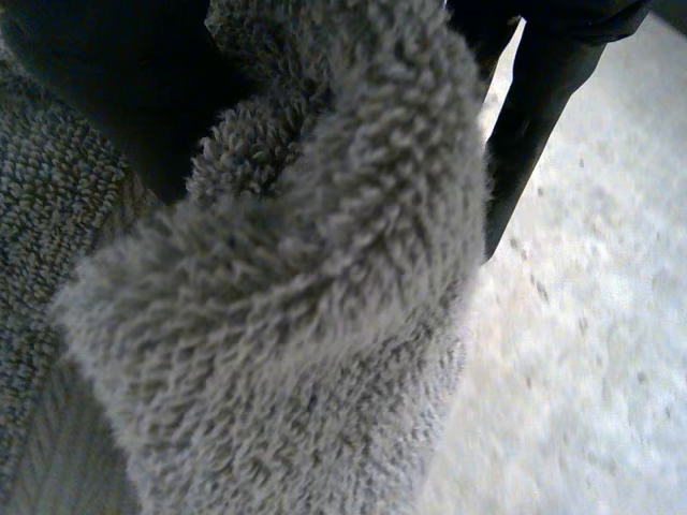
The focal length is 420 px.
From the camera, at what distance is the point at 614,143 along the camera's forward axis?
80.8 centimetres

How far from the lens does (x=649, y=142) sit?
2.745 ft

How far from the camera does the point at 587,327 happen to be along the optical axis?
23.35 inches

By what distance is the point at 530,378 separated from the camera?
53.7cm

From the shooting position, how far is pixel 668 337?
617 mm

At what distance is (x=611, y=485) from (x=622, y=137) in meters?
0.642

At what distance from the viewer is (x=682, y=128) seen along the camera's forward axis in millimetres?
886

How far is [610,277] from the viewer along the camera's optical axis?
2.121ft

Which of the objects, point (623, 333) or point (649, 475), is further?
point (623, 333)

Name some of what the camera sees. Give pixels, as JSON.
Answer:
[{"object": "folded grey towel", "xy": [301, 299]}]

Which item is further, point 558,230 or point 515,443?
point 558,230

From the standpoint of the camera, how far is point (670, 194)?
0.774 m

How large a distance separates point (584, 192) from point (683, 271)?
20.0cm

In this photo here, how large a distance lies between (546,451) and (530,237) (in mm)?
304

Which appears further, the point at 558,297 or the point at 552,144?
the point at 552,144

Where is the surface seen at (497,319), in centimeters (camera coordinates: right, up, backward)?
(21.2, -8.7, -56.7)

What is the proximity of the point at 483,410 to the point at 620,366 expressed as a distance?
0.750 feet

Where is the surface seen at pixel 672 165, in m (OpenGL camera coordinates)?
(0.649, 0.173, -0.817)
